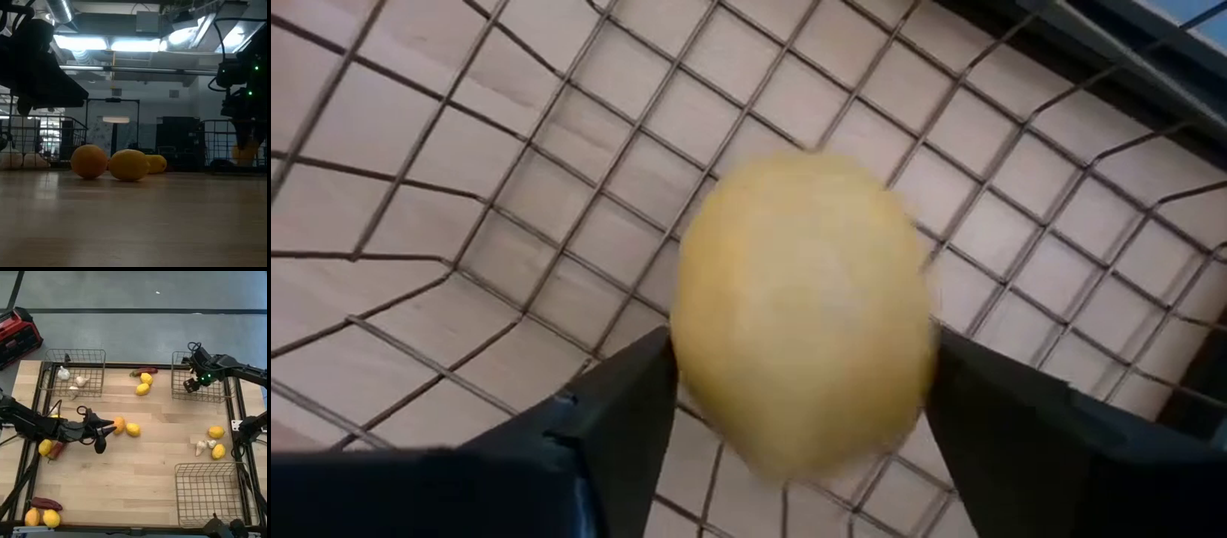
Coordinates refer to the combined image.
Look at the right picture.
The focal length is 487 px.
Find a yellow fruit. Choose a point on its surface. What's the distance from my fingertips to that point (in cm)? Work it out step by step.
Where the fingertips would meet: at (795, 350), depth ≈ 10.9 cm
Yellow fruit: at (800, 307), depth ≈ 8.6 cm
Forward = object depth - fingertip depth = 8.6 - 10.9 = -2.3 cm
Right of the fingertips ≈ -0.1 cm
Down from the fingertips ≈ -1.2 cm
Straight-line distance = sqrt(forward^2 + right^2 + down^2) = sqrt((-2.3)^2 + (-0.1)^2 + (-1.2)^2) = 2.6 cm
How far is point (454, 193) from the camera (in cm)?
16.6
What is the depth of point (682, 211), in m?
0.17
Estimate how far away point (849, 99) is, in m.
0.17
